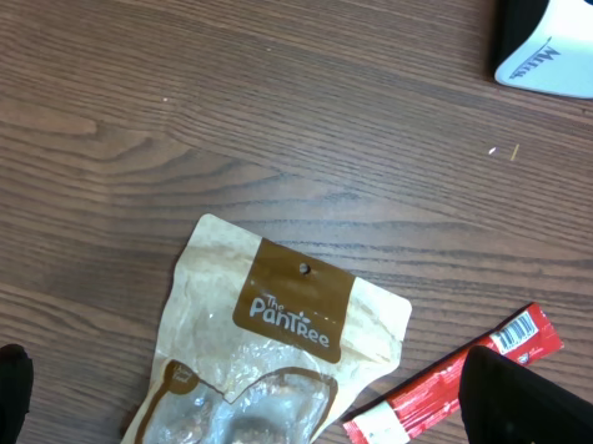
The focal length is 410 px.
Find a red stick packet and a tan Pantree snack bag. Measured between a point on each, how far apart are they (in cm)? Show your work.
Red stick packet: pixel (416, 405), depth ≈ 26.6 cm
Tan Pantree snack bag: pixel (282, 329), depth ≈ 24.6 cm
Difference in the image plane ≈ 10.6 cm
Depth difference = 26.6 - 24.6 = 2.0 cm
Distance = sqrt(difference in the image plane^2 + depth difference^2) = sqrt(10.6^2 + 2.0^2) = 10.8 cm
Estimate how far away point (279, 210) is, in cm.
28.3
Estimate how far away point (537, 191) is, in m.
0.29
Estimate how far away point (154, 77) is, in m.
0.29
